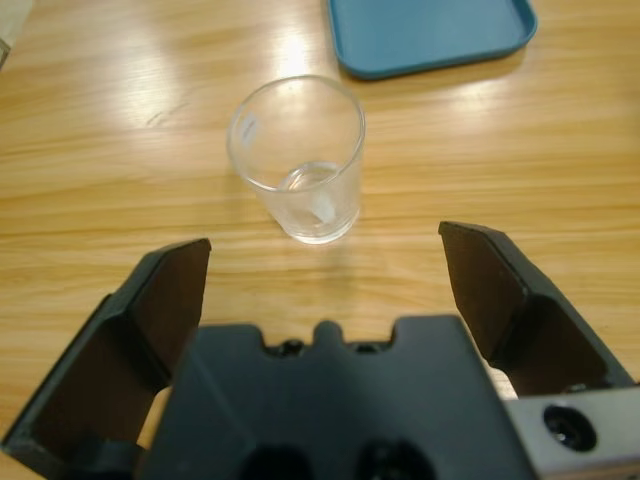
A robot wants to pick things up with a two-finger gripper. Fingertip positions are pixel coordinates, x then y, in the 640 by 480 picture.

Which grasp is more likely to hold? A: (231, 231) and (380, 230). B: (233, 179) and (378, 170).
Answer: B

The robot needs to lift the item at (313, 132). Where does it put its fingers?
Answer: [[237, 187], [374, 135]]

